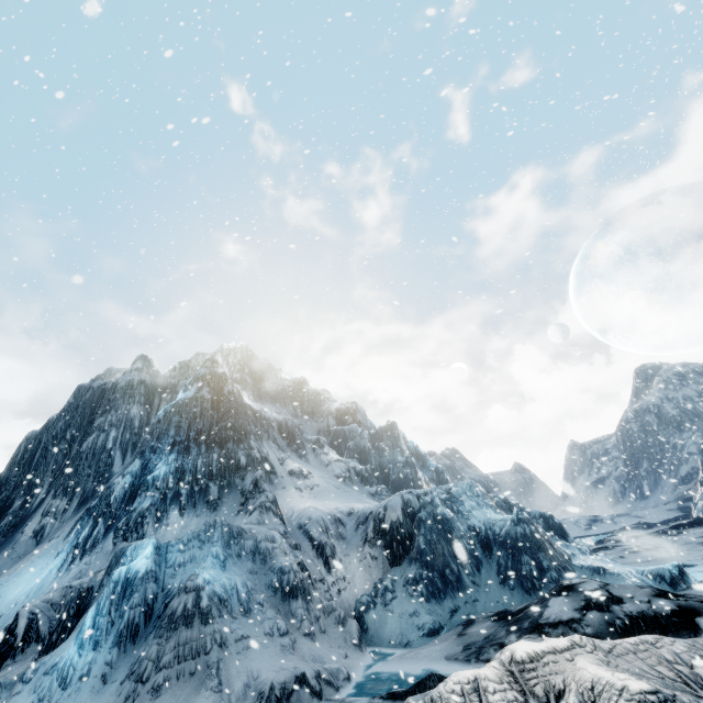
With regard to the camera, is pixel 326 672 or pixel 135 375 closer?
pixel 326 672

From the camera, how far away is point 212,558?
1216 centimetres

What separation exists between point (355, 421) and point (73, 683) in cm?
3130

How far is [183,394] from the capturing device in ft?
91.0

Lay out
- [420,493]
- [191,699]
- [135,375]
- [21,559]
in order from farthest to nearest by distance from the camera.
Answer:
[135,375], [21,559], [420,493], [191,699]

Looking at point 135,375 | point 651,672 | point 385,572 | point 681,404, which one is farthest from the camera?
point 681,404

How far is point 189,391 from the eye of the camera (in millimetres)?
28125

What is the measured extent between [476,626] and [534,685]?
9.02 meters

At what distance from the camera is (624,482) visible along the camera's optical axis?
76938mm

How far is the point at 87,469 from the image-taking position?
28.2 metres

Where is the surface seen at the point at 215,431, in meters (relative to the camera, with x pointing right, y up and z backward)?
(-9.84, -5.78, -25.50)

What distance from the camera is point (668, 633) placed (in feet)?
25.7

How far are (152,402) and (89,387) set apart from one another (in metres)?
6.02

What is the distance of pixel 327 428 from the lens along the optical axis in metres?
39.2

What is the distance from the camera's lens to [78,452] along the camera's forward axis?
94.9 ft

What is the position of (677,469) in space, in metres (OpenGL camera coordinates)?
(61.10, -22.15, -65.94)

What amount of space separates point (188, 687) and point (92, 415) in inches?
1247

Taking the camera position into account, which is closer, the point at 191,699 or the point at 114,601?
the point at 191,699

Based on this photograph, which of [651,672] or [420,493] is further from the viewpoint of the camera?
[420,493]

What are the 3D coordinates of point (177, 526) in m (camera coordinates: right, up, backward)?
(-9.53, -9.59, -19.25)

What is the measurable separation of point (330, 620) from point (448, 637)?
3986mm

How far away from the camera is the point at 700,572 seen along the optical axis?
542 inches

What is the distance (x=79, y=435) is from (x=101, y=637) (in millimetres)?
27260
